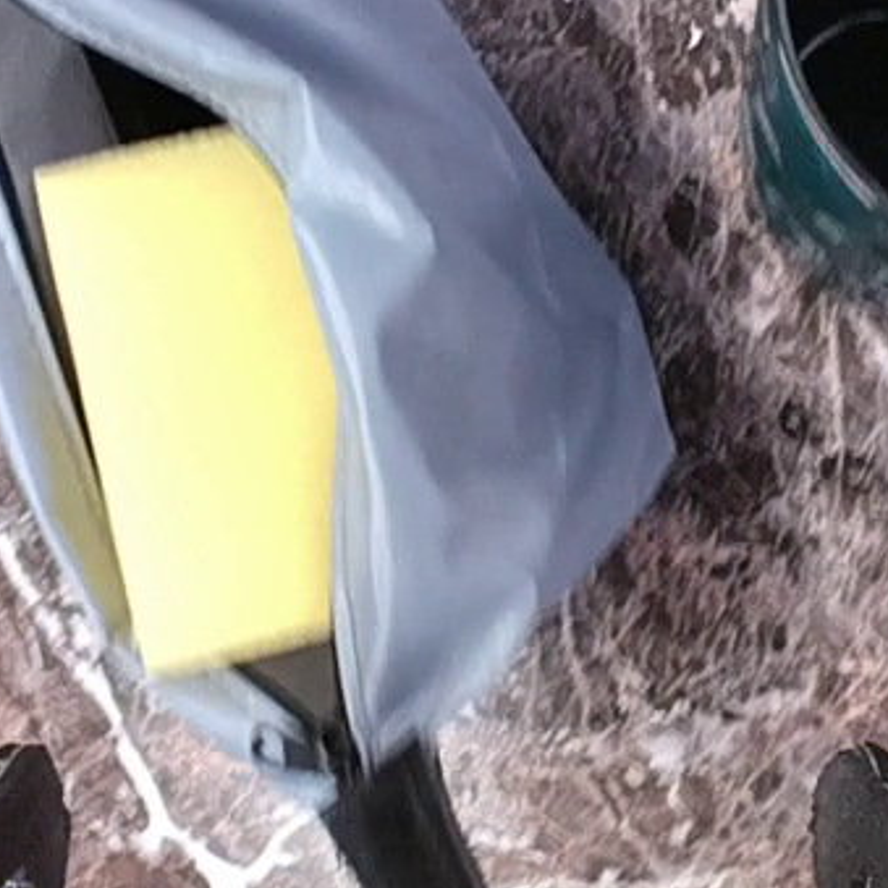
If each object's y is its pixel distance from the top edge of the image, which is nearer zero, the grey pouch or the yellow block at (208, 386)?
Answer:
the grey pouch
Turn this photo 90° to the right: does the grey pouch end up below or above the yellow block at (208, 386)?
Answer:
above
If the yellow block at (208, 386) tows the grey pouch behind it, which way is the pair heading in the image, left or right?
Answer:
right
